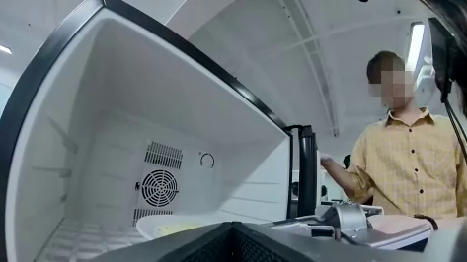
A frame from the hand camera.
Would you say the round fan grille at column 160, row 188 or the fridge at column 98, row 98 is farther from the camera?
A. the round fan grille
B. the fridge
A
